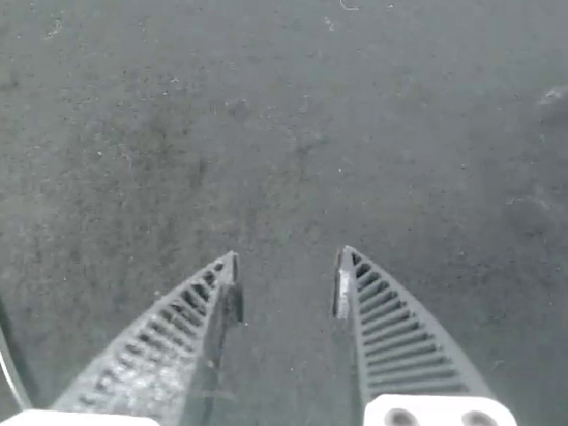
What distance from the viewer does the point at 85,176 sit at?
241 millimetres

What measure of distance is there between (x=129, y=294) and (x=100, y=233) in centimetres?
3.6

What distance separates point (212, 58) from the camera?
10.41 inches

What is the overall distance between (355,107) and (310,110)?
0.075 ft

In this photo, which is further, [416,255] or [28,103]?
[28,103]

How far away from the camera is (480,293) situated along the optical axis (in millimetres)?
194

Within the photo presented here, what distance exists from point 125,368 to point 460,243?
156mm

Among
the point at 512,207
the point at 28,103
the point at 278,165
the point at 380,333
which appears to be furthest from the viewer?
the point at 28,103

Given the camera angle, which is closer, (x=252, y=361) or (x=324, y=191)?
(x=252, y=361)

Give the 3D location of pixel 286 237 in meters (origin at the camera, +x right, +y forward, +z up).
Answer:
(0.001, 0.214, -0.011)

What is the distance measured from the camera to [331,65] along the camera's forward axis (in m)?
0.25

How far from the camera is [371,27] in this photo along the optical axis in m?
0.26

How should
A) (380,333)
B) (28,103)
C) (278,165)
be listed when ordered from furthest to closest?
1. (28,103)
2. (278,165)
3. (380,333)

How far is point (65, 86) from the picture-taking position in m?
0.27

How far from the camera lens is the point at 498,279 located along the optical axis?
196 millimetres

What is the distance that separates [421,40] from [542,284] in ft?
0.46

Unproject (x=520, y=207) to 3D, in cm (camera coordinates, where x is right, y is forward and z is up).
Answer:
(10.4, 20.7, 0.3)

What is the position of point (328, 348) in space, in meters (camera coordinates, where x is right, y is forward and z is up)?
(0.018, 0.192, -0.055)

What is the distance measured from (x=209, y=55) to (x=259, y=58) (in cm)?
2.9

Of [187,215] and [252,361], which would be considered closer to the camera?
[252,361]

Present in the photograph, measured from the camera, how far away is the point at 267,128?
9.46 inches

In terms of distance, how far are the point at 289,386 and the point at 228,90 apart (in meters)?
0.15

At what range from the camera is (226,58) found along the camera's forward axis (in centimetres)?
26.3
